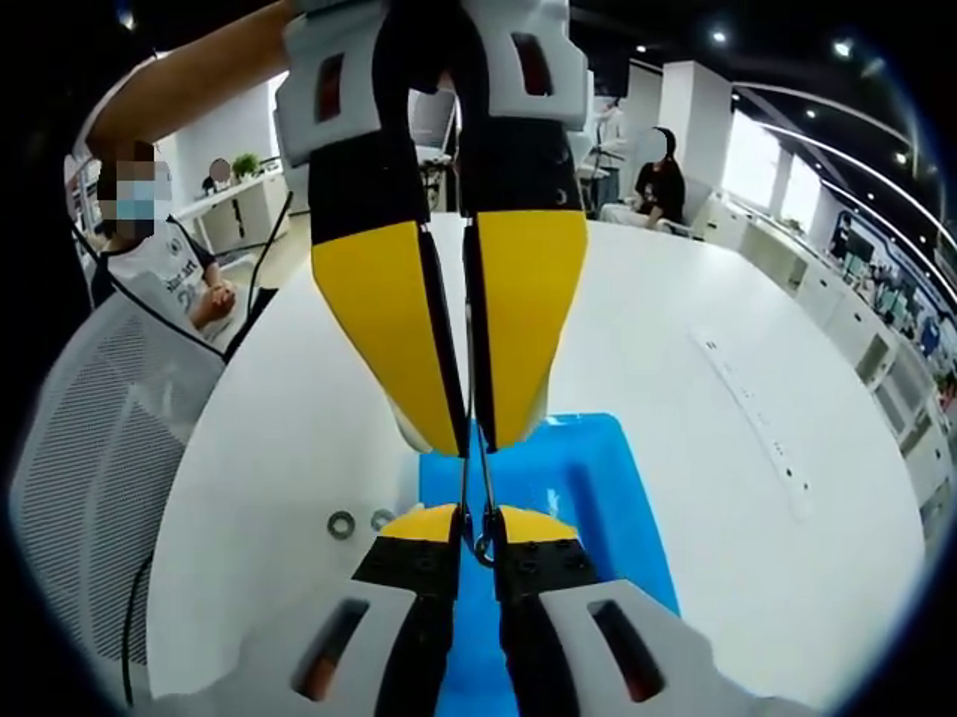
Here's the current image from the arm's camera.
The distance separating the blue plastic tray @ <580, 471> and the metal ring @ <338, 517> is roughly 6.7 inches.
